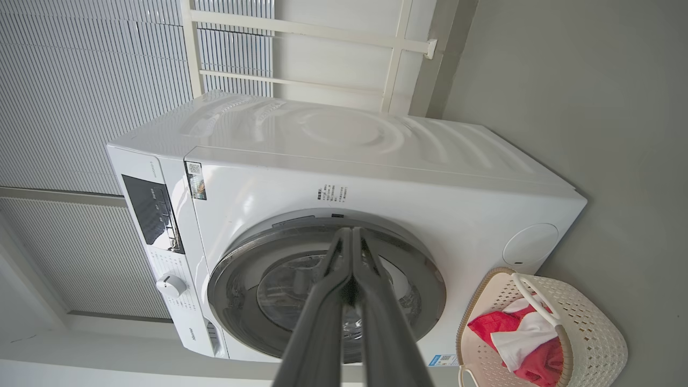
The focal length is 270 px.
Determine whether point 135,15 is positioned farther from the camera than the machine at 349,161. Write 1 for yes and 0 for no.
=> 1
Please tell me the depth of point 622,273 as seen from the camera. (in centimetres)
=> around 39.7 cm
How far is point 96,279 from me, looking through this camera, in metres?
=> around 1.765 m
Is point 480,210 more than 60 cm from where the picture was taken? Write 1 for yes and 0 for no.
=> 0
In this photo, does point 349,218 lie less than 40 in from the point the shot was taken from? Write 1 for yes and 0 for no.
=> 1
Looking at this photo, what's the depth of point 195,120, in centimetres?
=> around 52.6 cm
